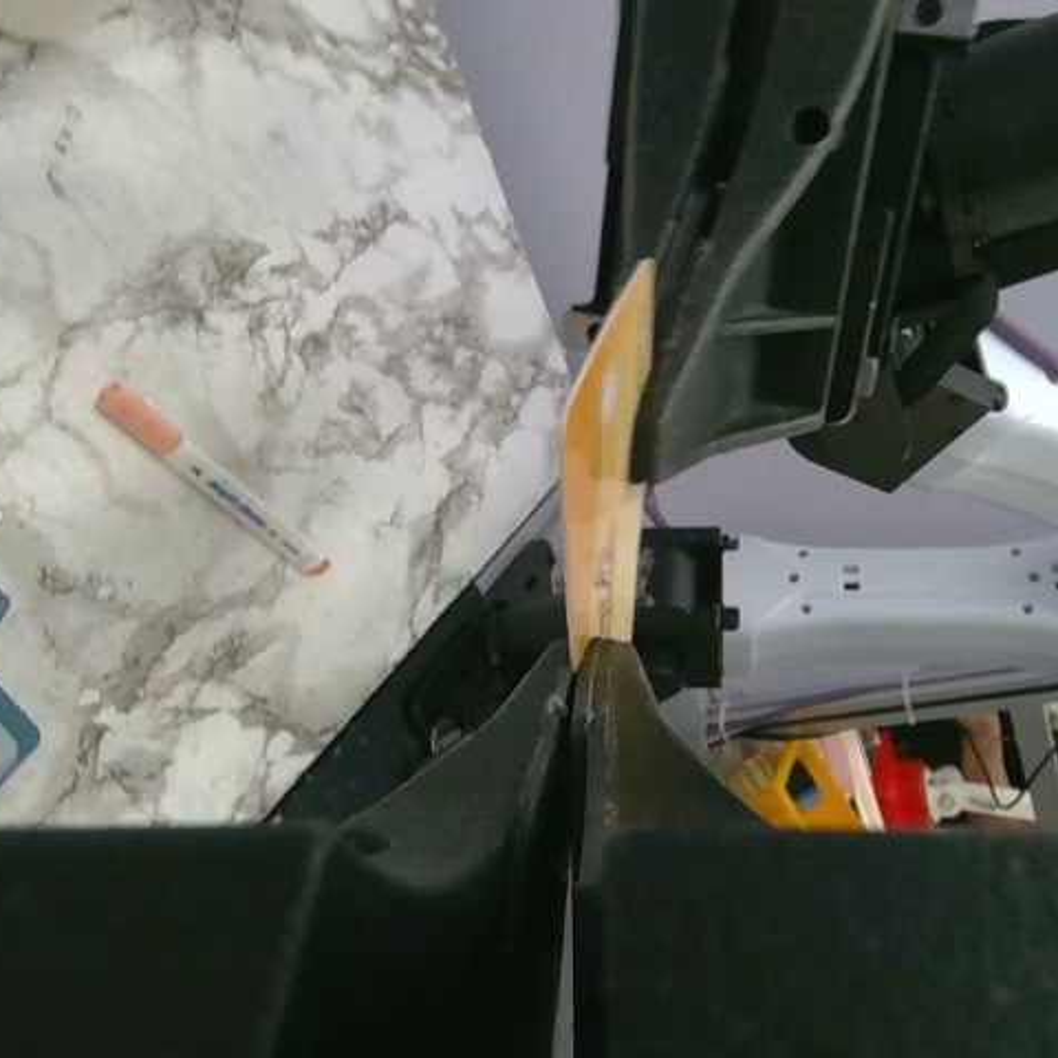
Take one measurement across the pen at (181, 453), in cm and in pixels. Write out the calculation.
True size ≈ 12.2 cm
Opposite edges: (102, 390), (327, 568)
Apparent size = √((327 − 102)² + (568 − 390)²) = 287 px
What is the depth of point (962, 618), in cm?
47.3
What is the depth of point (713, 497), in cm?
83.2
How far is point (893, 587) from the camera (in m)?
0.484
